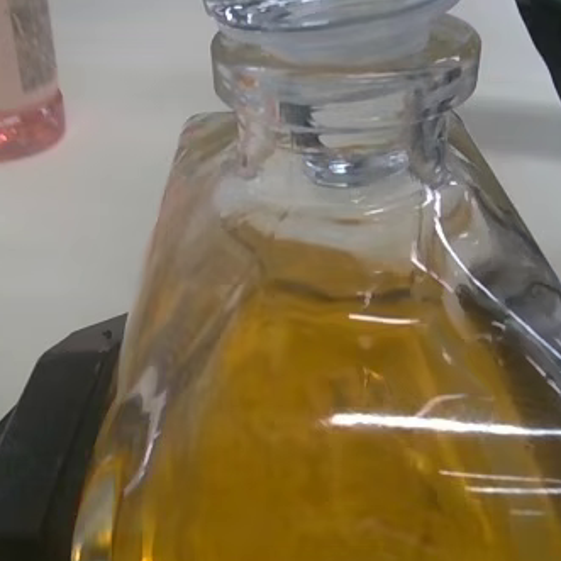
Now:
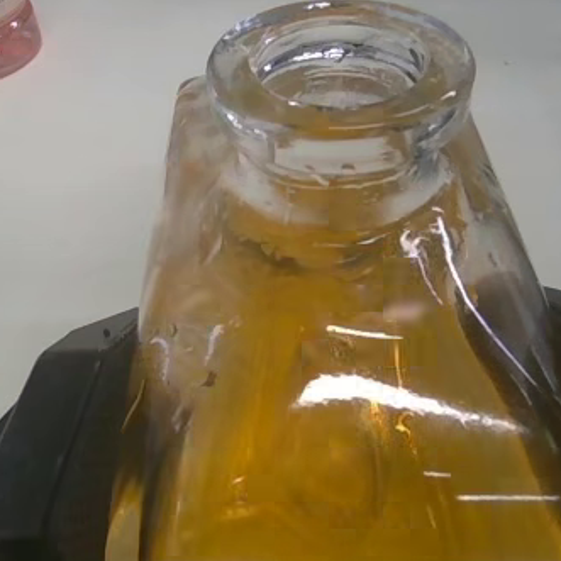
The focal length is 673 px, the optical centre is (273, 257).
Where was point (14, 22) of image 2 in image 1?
[44, 109]
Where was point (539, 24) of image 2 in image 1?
[523, 158]
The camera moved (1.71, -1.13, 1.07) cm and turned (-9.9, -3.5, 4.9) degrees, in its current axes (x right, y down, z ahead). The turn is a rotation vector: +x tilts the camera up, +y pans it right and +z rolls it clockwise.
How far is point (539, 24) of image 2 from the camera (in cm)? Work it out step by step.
Same point in image 1: (523, 158)
Lens distortion: small
Corrected for the turn = (523, 158) rotated by (9.9, 3.5, -4.9) degrees = (568, 6)
Disparity in x = 568 - 539 = 29 px
Pixels from centre = 568 - 273 = 295 px
Depth = (focal length × move right - pixels from centre × move ahead) / disparity = (673 × 1.71 - 295 × 1.07) / 29 = (1150.83 - 315.65) / 29 = 835.18 / 29 = 28.8 cm
